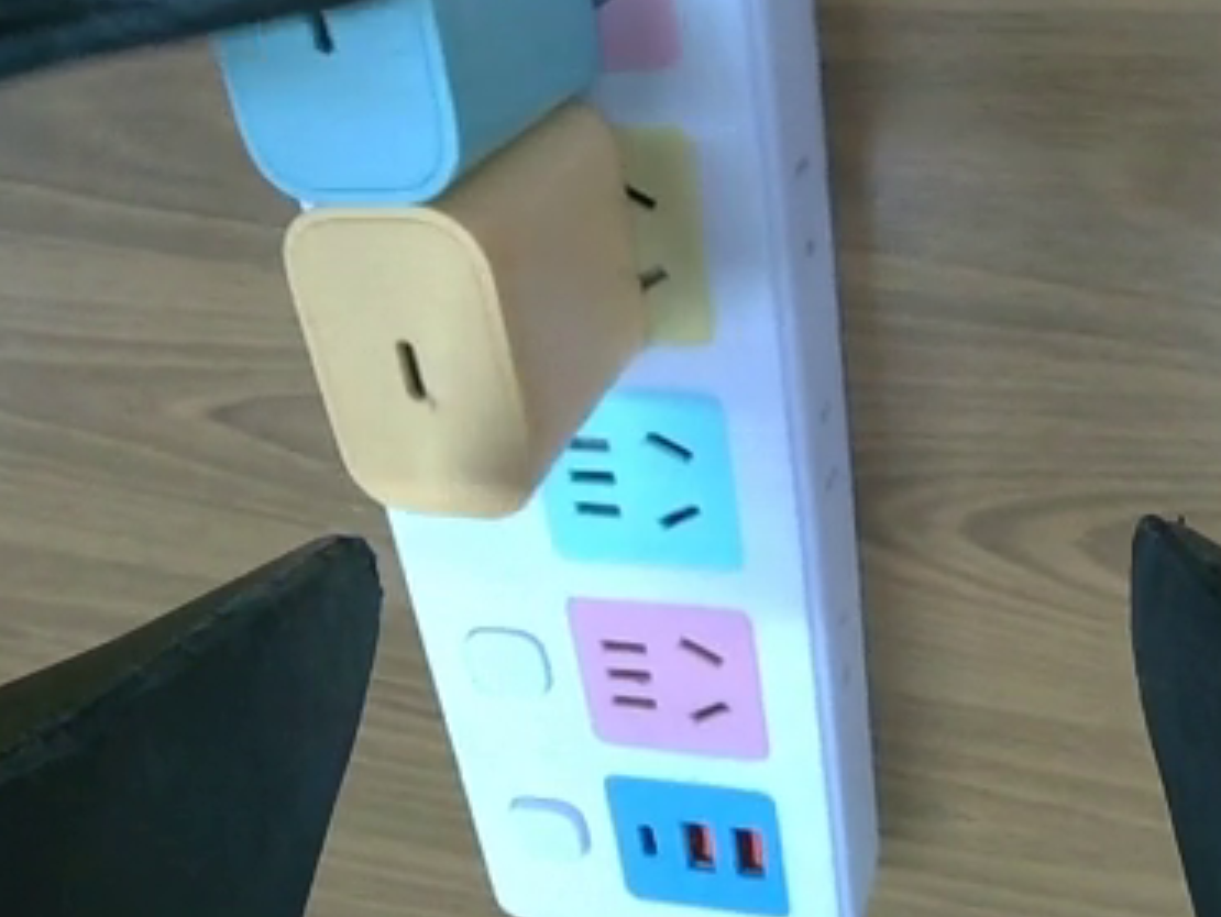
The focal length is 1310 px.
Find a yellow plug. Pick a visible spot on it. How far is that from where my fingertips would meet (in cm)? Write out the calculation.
Where the fingertips would meet: at (749, 558), depth ≈ 14.9 cm
Yellow plug: at (470, 321), depth ≈ 15.0 cm
Forward = object depth − fingertip depth = 15.0 − 14.9 = 0.1 cm
Right of the fingertips ≈ -3.2 cm
Down from the fingertips ≈ -2.7 cm
Distance = √(forward² + right² + down²) = √(0.1² + (-3.2)² + (-2.7)²) = 4.2 cm
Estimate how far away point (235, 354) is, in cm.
25.7
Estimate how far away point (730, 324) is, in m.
0.191
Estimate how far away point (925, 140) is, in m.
0.202
